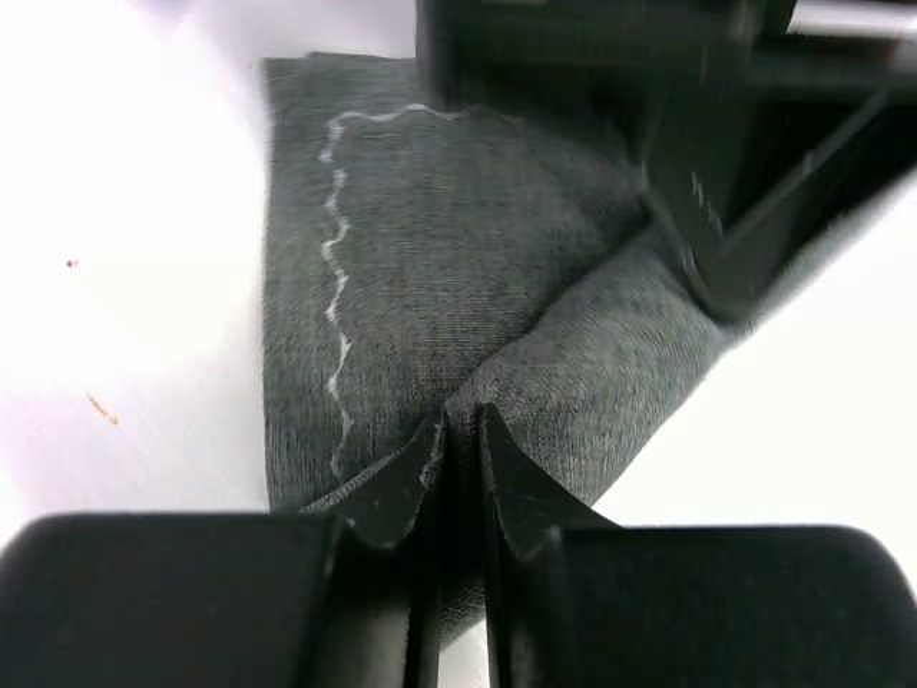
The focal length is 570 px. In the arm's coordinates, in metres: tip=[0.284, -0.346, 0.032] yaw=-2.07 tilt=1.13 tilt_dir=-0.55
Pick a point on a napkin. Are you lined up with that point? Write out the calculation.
Napkin: at (430, 287)
Spot straight below the gripper: (452, 418)
Error right in the picture ~ -0.006 m
Error up in the picture ~ 0.040 m
Picture right, in the arm's axes = (cos(yaw), sin(yaw)) = (cos(-2.07), sin(-2.07)) = (-0.479, -0.878)
Picture up, in the arm's axes = (-sin(yaw), cos(yaw)) = (0.878, -0.479)
Move = error right * picture right + error up * picture up = -0.006 * (-0.479, -0.878) + 0.040 * (0.878, -0.479) = (0.038, -0.014) m
New position = tip + move = (0.284, -0.346) + (0.038, -0.014) = (0.322, -0.360) m
Length of the move = sqrt(0.038**2 + (-0.014)**2) = 0.040 m
Lined up (within 0.02 m)? 0.040 >= 0.02, so no
